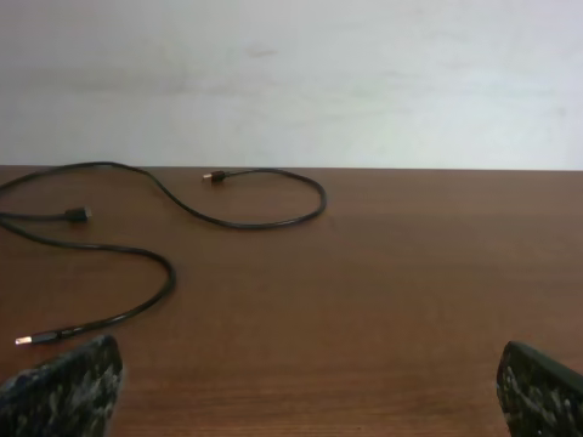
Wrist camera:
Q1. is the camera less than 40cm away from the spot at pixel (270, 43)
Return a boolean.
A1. False

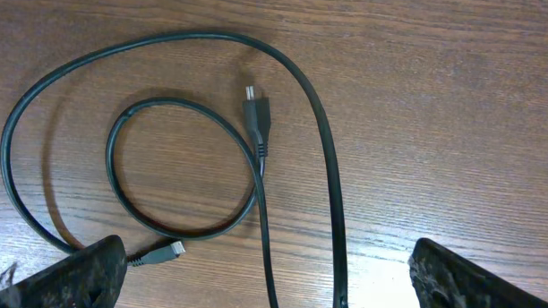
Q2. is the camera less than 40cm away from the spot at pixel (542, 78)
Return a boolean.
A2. True

